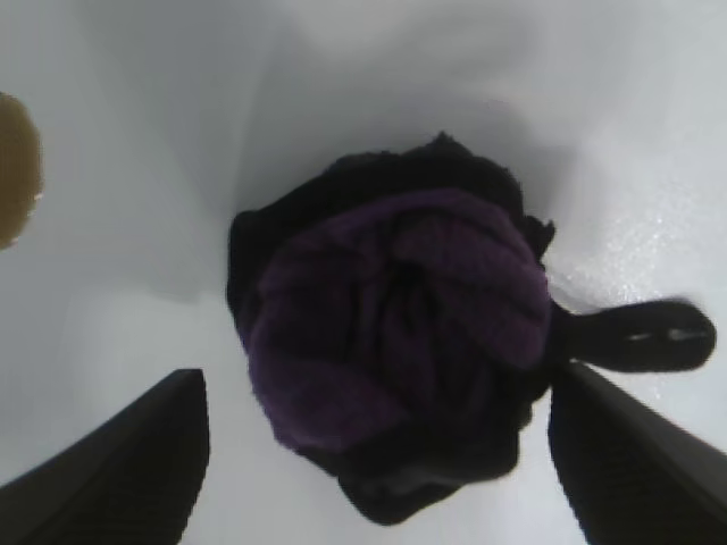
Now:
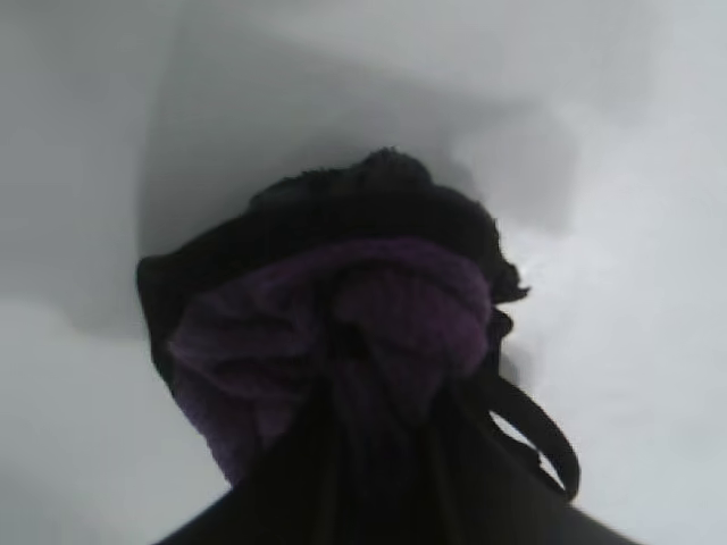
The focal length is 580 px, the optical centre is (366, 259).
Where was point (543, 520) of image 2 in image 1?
on the gripper
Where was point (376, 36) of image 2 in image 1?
[150, 62]
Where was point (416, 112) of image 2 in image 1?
[190, 112]
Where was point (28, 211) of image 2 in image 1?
out of view
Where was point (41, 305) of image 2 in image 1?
out of view
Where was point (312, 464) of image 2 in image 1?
on the gripper
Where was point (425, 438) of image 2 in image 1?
on the gripper
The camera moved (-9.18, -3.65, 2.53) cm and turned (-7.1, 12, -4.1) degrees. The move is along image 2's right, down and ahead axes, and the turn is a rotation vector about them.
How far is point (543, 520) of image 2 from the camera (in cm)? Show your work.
Match in image 1: it moves with the camera, so can't triangulate
Depth by eye ≈ 6.6 cm
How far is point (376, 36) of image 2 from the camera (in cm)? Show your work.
Match in image 1: (150, 62)
Lens distortion: small
Without the rotation = (150, 62) rotated by (7.1, -12, 4.1) degrees = (0, -73)
Disparity in x = 0 - 376 = -376 px
Pixels from centre = 0 - 366 = -366 px
Depth = (focal length × move right - pixels from centre × move ahead) / disparity = (580 × (-9.18) - (-366) × 2.53) / (-376) = (-5324.4 - (-925.98)) / (-376) = -4398.42 / (-376) = 11.7 cm
